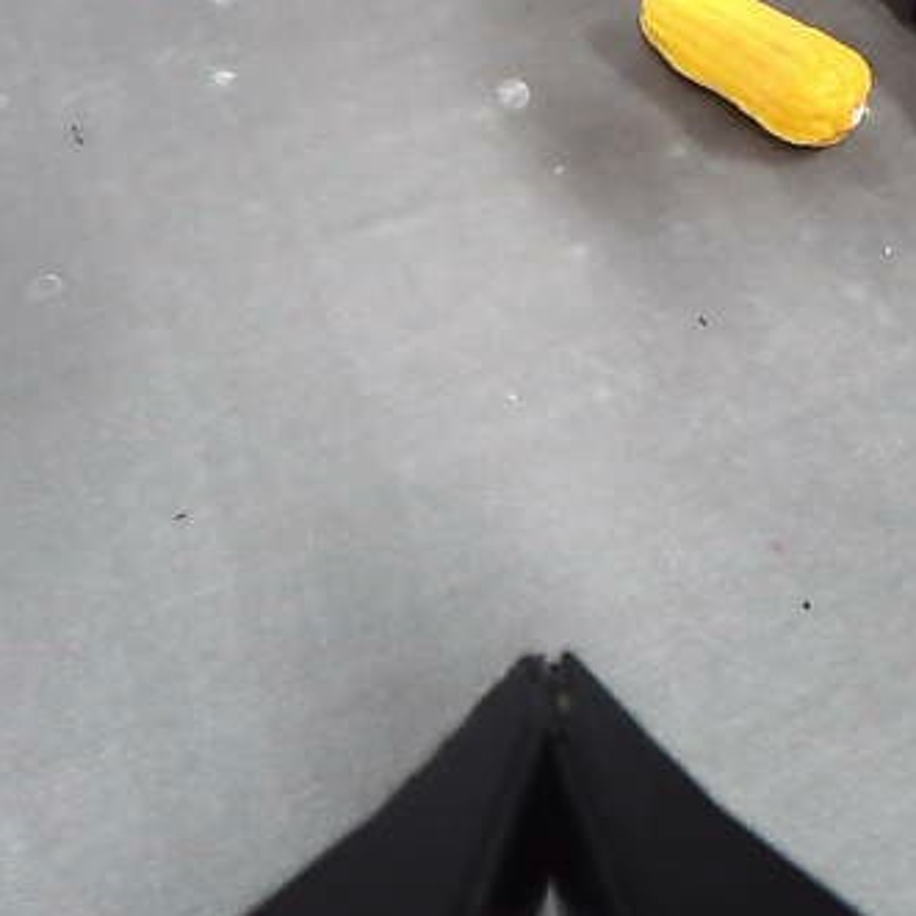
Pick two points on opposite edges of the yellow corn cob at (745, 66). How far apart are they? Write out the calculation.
True size ≈ 4.2 cm
Endpoints: (727, 98), (778, 12)
Size in pixels = √((778 - 727)² + (98 - 12)²) = 100 px
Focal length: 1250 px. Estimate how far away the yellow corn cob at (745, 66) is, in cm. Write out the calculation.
Distance from the camera = focal length × true size / size in pixels = 1250 × 4.2 / 100 = 52.5 cm
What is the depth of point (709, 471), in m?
0.46
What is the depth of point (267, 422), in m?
0.49
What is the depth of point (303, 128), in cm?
60.0
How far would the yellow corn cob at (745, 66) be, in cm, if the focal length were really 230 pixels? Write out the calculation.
Distance from the camera = focal length × true size / size in pixels = 230 × 4.2 / 100 = 9.7 cm
